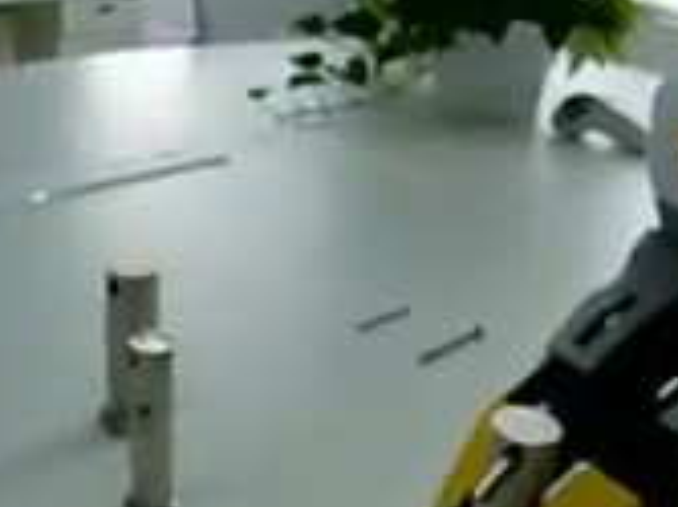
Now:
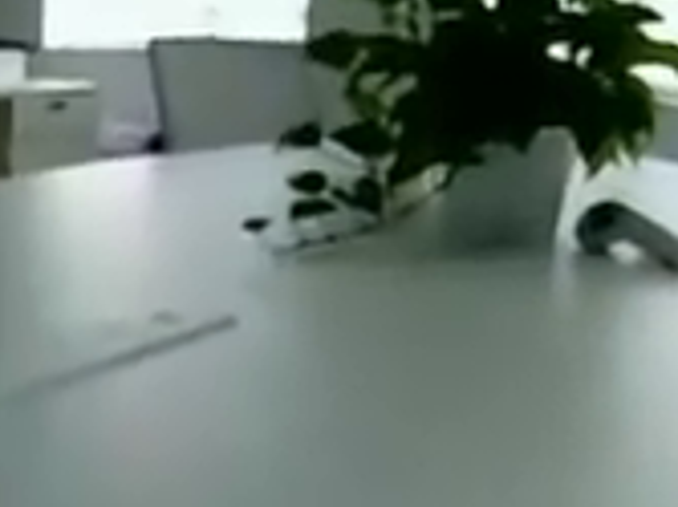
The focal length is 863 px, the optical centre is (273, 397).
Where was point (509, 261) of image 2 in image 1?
[489, 139]
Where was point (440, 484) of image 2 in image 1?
[356, 261]
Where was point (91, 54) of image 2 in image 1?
out of view
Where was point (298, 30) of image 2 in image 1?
out of view
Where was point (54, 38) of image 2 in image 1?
out of view
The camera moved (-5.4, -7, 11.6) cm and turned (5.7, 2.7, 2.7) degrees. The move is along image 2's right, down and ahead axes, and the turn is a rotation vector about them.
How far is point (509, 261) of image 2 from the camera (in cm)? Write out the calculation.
Same point in image 1: (489, 139)
Lens distortion: too large to triangulate
Depth by eye ≈ 78.6 cm
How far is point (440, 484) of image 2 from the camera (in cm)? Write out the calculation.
Same point in image 1: (356, 261)
Lens distortion: small
With the camera's turn undone = (356, 261) rotated by (-5.7, -2.7, -2.7) degrees = (310, 345)
Shift in y = 345 - 484 = -139 px
Pixels from centre = 345 - 397 = -52 px
Depth = (focal length * move down - pixels from centre * move ahead) / shift = (863 * (-7) - (-52) * 11.6) / (-139) = (-6041 - (-603.2)) / (-139) = -5437.8 / (-139) = 39.1 cm
